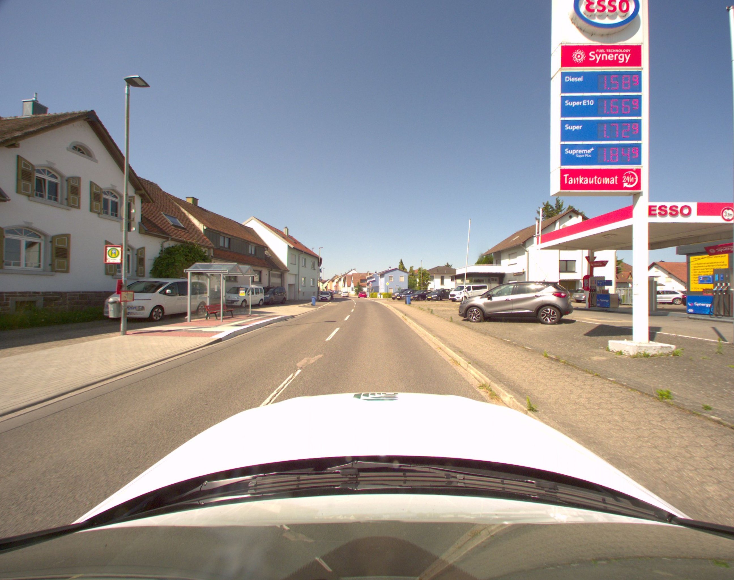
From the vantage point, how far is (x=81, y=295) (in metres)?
12.7

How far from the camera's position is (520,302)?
33.5 feet

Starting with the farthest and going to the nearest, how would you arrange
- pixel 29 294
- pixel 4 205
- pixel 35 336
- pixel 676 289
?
1. pixel 676 289
2. pixel 29 294
3. pixel 4 205
4. pixel 35 336

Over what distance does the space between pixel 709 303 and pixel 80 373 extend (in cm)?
2120

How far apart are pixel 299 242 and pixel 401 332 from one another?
39093mm

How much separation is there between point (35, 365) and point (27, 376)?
41.1 inches

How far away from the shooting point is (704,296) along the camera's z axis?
12.0 m

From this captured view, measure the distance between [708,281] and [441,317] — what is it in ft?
37.5

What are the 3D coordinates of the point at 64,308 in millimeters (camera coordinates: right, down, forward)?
(-13521, 887, 12079)

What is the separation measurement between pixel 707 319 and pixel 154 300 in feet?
77.6

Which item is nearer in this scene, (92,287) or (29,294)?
(29,294)

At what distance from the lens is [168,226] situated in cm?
1808

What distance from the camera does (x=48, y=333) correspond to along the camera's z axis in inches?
358

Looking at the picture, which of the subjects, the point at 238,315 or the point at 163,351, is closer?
the point at 163,351

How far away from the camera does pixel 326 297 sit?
40237mm

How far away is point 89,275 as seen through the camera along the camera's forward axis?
1303 centimetres

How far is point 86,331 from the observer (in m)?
9.63

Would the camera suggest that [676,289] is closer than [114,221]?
No

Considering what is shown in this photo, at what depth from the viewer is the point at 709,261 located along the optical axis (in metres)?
18.5

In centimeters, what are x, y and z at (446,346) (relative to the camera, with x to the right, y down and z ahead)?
(183, 141, 676)

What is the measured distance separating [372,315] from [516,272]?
23.8m

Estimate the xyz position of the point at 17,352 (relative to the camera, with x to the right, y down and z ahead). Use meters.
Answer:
(-8.79, 1.56, 6.81)

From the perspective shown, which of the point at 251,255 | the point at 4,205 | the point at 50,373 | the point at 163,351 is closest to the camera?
the point at 50,373
